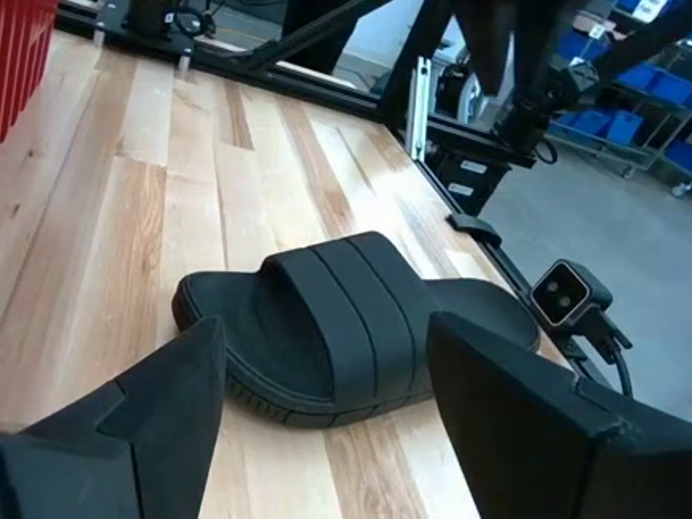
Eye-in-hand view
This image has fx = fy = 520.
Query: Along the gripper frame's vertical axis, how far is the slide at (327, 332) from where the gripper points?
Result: 75 mm down
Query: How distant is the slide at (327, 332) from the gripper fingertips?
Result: 157 mm
